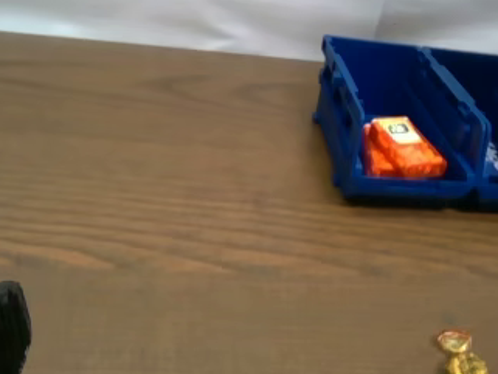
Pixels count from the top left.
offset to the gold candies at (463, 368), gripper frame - Right 4.1in, down 6.6in, forward 5.0in.
